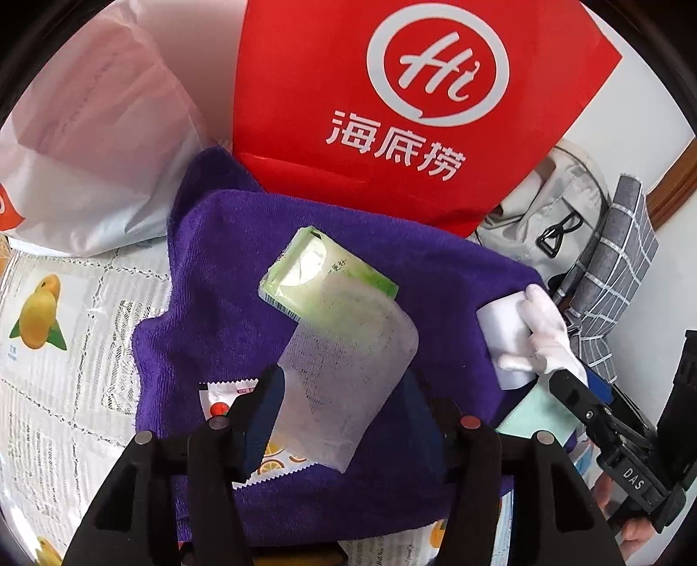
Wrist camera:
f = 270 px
(1) camera to the spot at pixel (408, 281) distance pls
Tell me briefly.
Solution: The camera is 21.5 centimetres from the spot at pixel (408, 281).
(2) camera to the translucent pouch @ (349, 375) distance pls
Tell me briefly.
Solution: The camera is 15.5 centimetres from the translucent pouch @ (349, 375).
(3) camera to the spot at pixel (329, 298) distance pls
Tell me briefly.
Solution: The camera is 15.4 centimetres from the spot at pixel (329, 298).
(4) camera to the spot at pixel (245, 85) distance pls
Tell me briefly.
Solution: The camera is 11.3 centimetres from the spot at pixel (245, 85).
(5) camera to the purple towel @ (218, 314) distance pls
Tell me briefly.
Solution: The camera is 14.6 centimetres from the purple towel @ (218, 314).
(6) camera to the green tissue pack @ (323, 270) distance pls
Tell me briefly.
Solution: The camera is 16.0 centimetres from the green tissue pack @ (323, 270).
